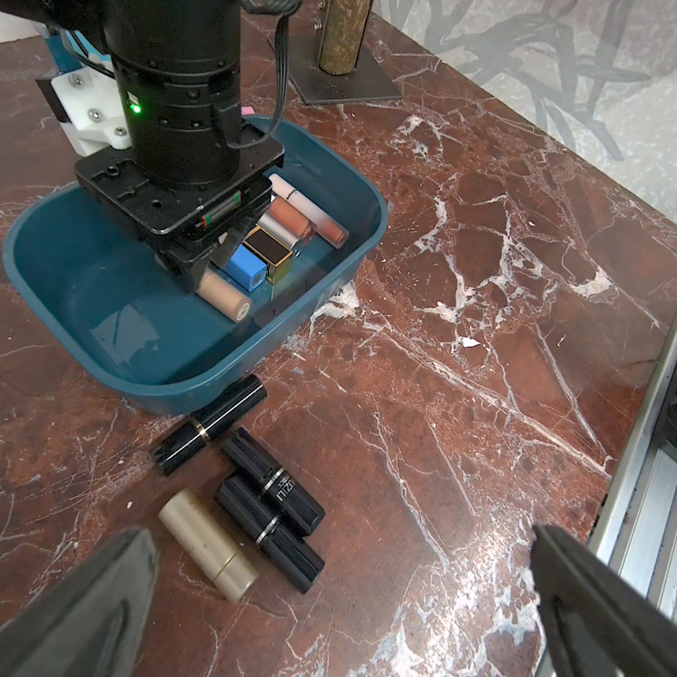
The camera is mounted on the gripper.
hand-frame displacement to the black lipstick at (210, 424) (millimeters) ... left by 84 / down by 80 / forward by 137
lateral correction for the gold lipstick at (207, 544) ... left
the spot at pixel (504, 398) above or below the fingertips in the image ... above
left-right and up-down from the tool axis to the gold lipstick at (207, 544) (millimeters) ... left by 74 / down by 114
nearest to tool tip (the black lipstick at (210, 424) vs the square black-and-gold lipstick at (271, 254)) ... black lipstick
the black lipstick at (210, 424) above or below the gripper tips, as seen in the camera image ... above
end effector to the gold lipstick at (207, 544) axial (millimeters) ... 82
